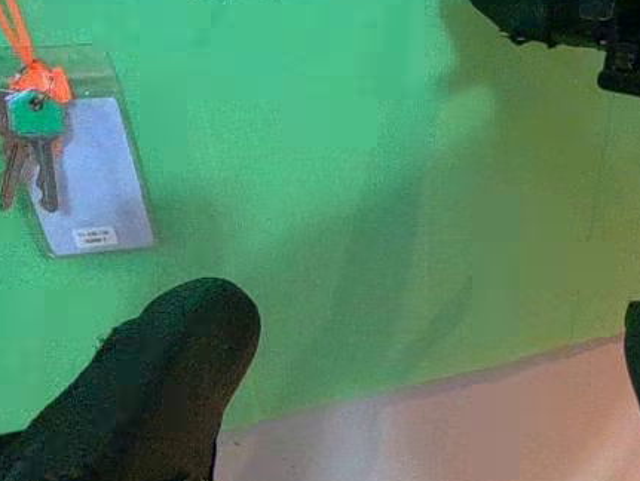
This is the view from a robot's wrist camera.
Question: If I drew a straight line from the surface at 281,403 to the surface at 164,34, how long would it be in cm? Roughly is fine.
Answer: 24 cm

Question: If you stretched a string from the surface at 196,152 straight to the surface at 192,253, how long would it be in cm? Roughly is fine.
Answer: 6 cm

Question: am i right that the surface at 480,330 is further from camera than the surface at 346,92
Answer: Yes

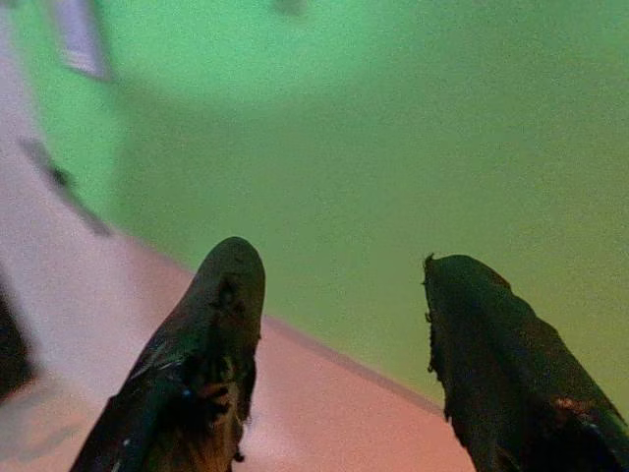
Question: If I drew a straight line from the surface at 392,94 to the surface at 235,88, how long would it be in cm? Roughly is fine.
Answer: 10 cm

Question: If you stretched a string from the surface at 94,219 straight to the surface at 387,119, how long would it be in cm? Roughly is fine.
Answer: 35 cm

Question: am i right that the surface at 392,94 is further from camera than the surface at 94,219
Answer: No

